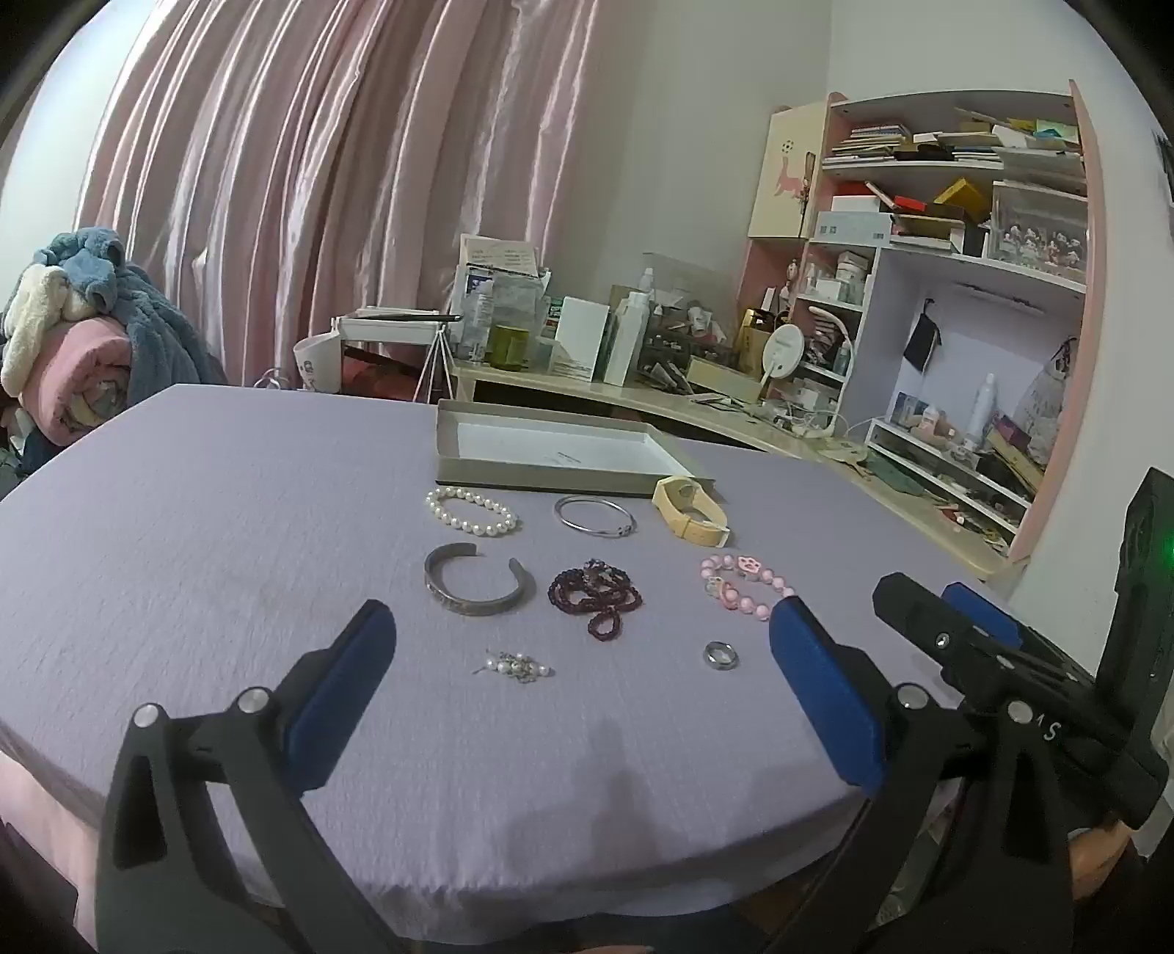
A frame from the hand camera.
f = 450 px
**Question:** Could you tell me the width of the beige watch in cm? Answer in a sentence.
**Answer:** It's about 8.6 centimetres across.

**Question:** What distance is the tray from the camera at in cm? Answer in a sentence.
**Answer:** The depth is 51.0 centimetres.

**Question:** Measure how far the tray at (486, 445) and the beige watch at (679, 494) are from each other. In cm, please. Tell me briefly.
**Answer:** Just about 22.3 centimetres.

